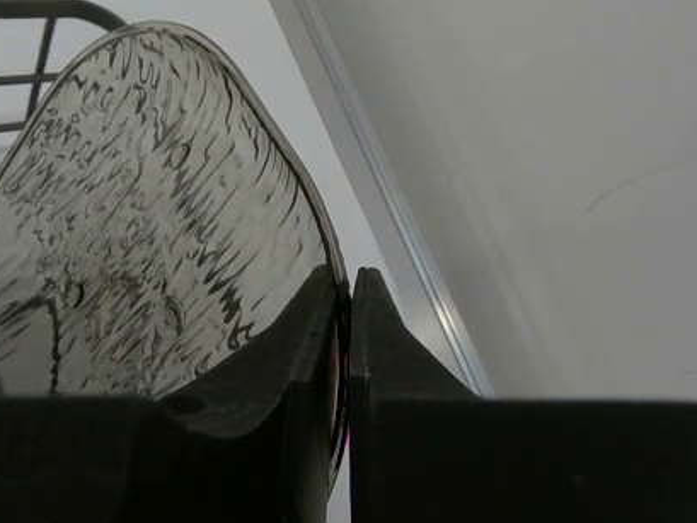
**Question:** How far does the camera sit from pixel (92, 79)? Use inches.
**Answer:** It's roughly 8 in from the lens.

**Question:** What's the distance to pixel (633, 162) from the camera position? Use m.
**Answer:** Pixel (633, 162) sits about 0.34 m away.

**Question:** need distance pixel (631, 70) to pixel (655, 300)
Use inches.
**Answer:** Straight line: 5 in.

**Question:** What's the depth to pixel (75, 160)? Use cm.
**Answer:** 20 cm, roughly.

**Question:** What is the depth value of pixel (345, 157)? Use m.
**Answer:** 0.44 m.

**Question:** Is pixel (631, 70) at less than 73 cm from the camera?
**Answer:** yep

